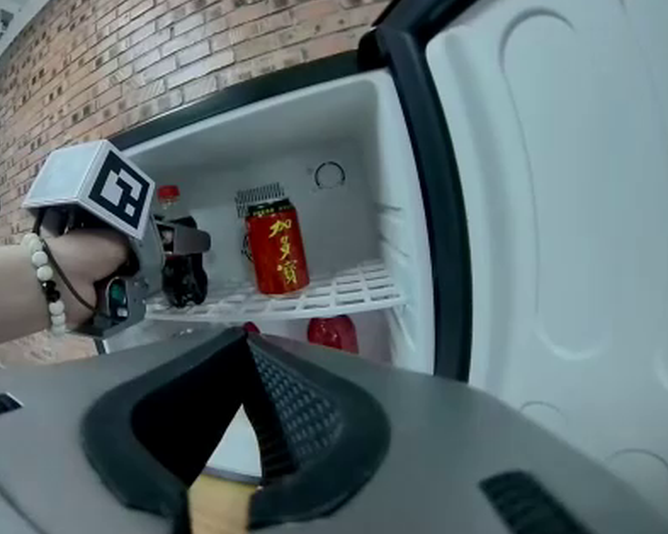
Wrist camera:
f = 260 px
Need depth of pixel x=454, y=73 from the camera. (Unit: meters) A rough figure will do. 0.11 meters.
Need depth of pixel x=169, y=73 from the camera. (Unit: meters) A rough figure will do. 0.49 meters.
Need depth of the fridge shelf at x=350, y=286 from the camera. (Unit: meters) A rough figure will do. 0.32 meters.
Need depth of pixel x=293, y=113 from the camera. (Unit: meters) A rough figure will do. 0.20 meters.
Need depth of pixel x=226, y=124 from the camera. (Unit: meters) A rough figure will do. 0.19 meters.
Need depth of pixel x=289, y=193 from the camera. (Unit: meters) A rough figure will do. 0.40 meters.
